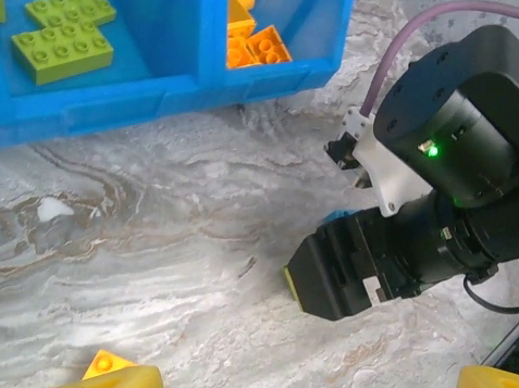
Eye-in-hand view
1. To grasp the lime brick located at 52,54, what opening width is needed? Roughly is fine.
4 cm.
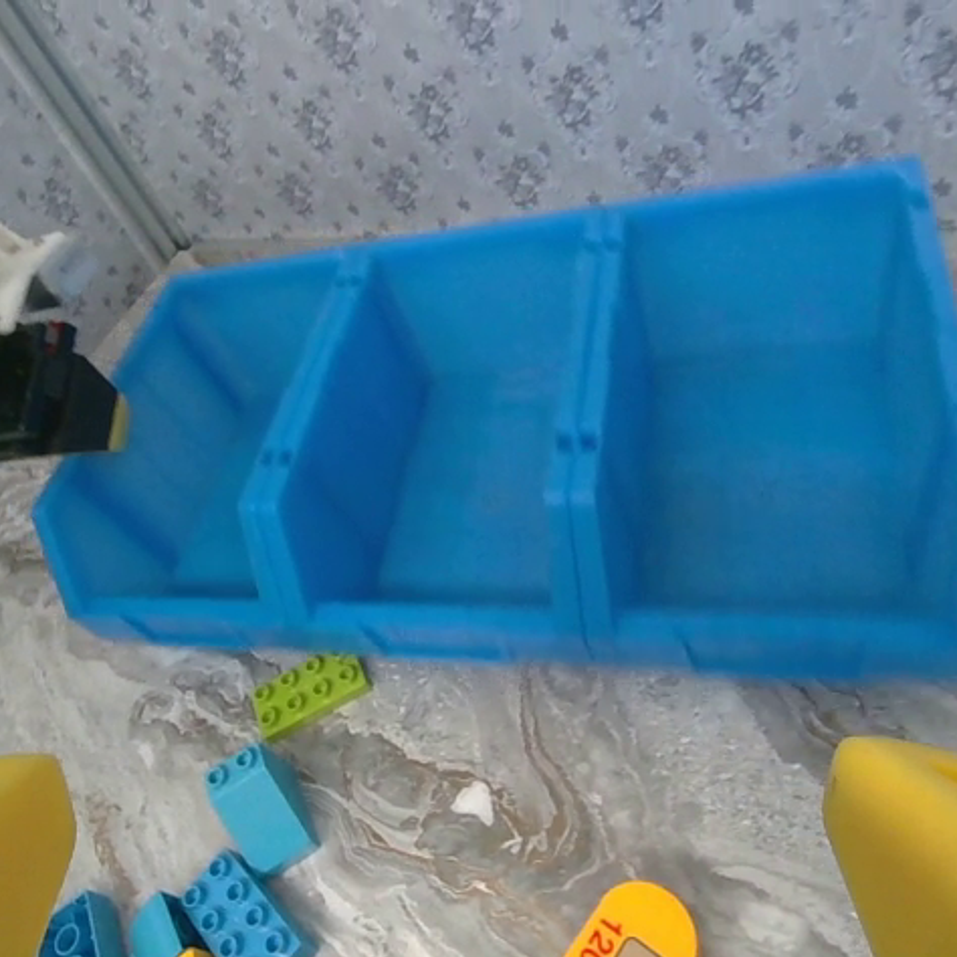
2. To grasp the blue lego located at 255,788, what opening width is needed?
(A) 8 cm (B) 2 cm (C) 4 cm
C
